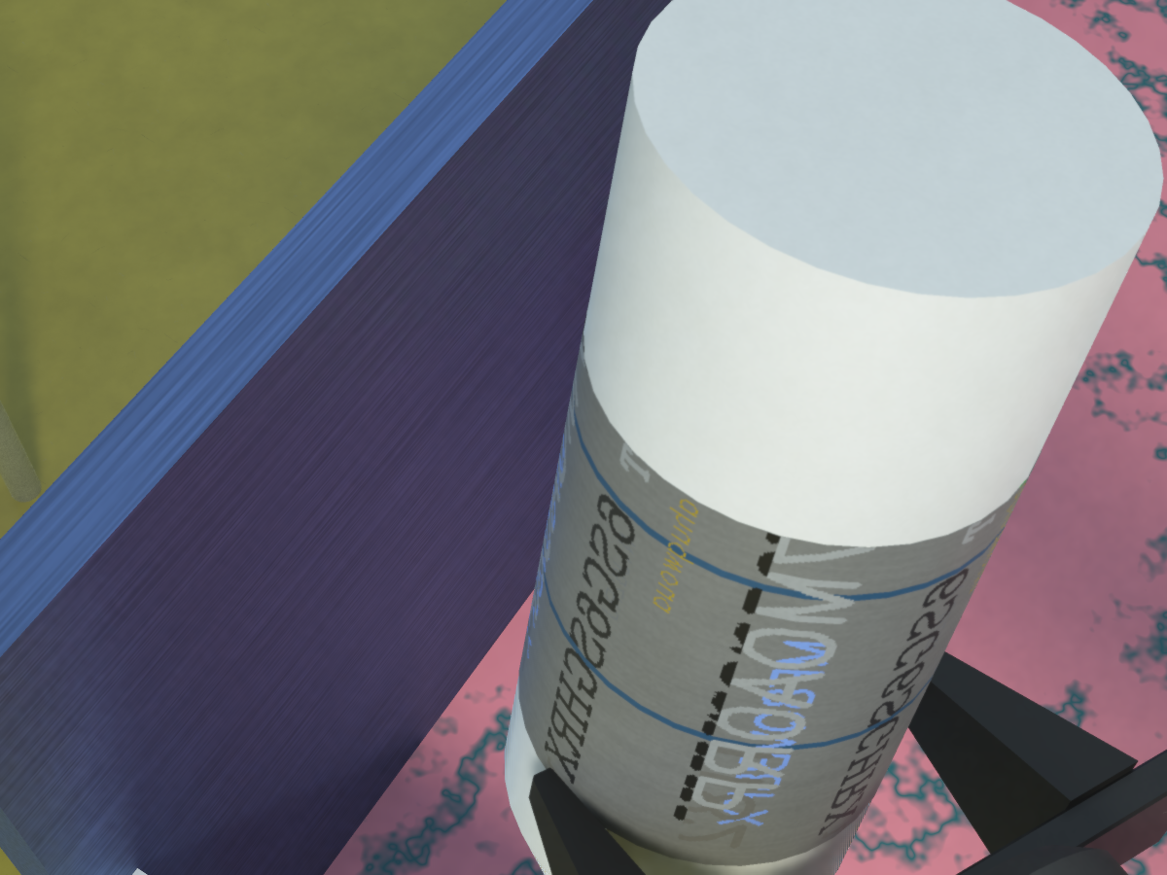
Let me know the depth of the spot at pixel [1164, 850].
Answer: 63.4 cm
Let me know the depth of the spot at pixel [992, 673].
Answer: 67.3 cm
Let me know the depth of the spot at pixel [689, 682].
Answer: 23.3 cm
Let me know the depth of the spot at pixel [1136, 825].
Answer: 27.2 cm
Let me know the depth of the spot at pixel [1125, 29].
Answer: 86.1 cm
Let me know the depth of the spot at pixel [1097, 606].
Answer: 68.8 cm
